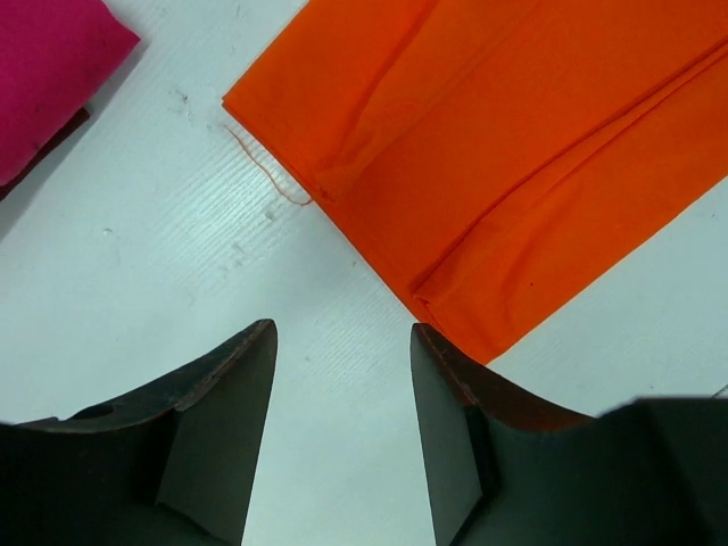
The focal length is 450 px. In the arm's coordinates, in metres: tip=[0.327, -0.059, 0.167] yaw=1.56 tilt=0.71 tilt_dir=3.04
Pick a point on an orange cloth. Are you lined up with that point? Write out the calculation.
Orange cloth: at (496, 147)
Going straight down, the gripper lands at: (334, 266)
Gap right in the image ≈ 0.103 m
Gap up in the image ≈ 0.078 m
Image right, in the arm's axes = (cos(yaw), sin(yaw)) = (cos(1.56), sin(1.56)) = (0.011, 1.000)
Image up, in the arm's axes = (-sin(yaw), cos(yaw)) = (-1.000, 0.011)
Move = gap right × image right + gap up × image up = 0.103 × (0.011, 1.000) + 0.078 × (-1.000, 0.011) = (-0.077, 0.104) m
Target = tip + move = (0.327, -0.059) + (-0.077, 0.104) = (0.250, 0.045) m
Length of the move = √((-0.077)² + 0.104²) = 0.129 m
Lined up (within 0.02 m)? 0.129 ≥ 0.02, so no
